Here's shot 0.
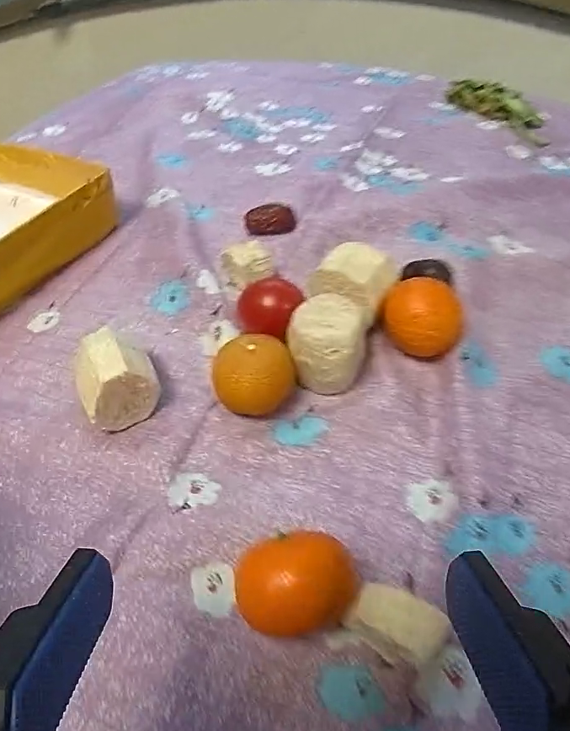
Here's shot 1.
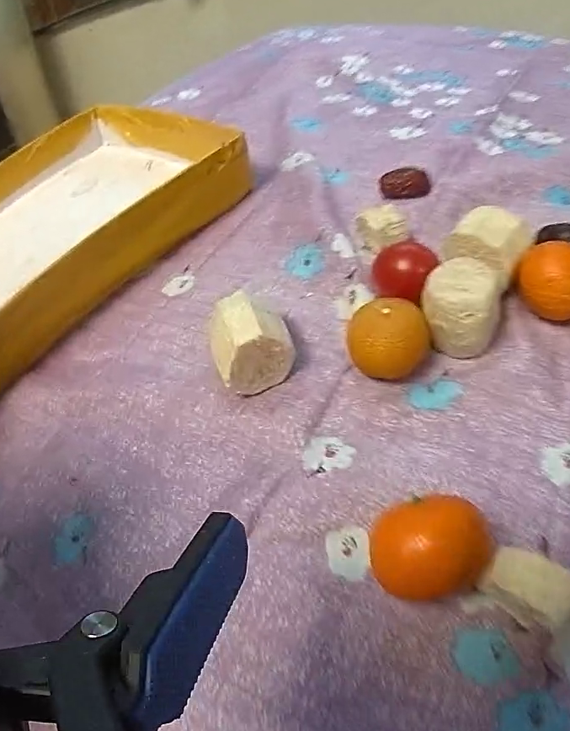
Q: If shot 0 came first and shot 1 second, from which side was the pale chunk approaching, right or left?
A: Left.
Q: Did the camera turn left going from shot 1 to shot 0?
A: No.
